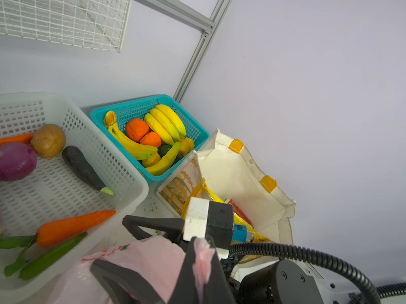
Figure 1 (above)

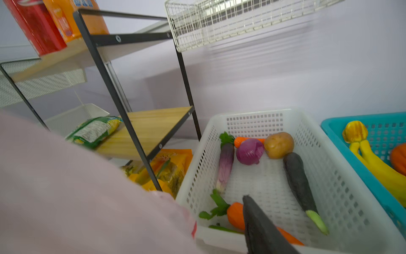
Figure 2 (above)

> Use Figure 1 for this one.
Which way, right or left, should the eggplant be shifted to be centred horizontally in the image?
Right.
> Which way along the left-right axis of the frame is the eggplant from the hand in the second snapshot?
Right.
